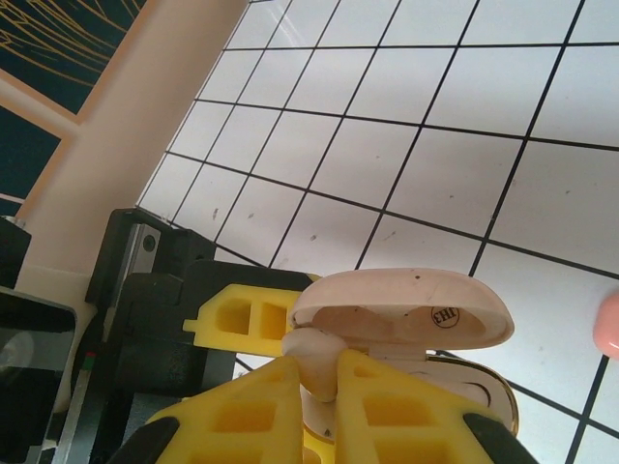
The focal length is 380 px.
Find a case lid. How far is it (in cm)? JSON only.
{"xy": [377, 308], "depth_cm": 9.4}
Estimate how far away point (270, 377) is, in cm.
7.9
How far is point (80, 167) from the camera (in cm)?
60.0
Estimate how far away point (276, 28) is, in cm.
58.9
